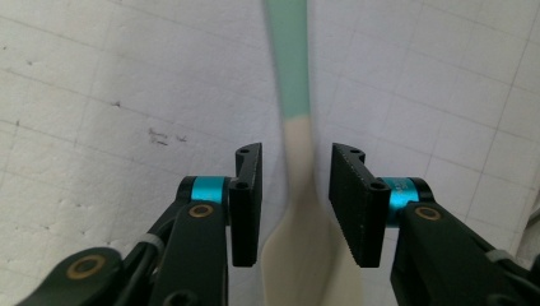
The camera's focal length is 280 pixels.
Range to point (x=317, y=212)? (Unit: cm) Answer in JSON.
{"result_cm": 10.0}

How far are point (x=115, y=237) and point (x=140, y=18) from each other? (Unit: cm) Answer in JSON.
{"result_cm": 9.0}

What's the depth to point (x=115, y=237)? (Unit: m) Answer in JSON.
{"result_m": 0.114}

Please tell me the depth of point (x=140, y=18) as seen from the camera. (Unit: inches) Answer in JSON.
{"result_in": 4.3}

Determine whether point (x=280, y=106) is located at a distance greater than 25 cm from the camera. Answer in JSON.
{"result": false}

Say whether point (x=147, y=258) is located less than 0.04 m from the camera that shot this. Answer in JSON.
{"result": false}

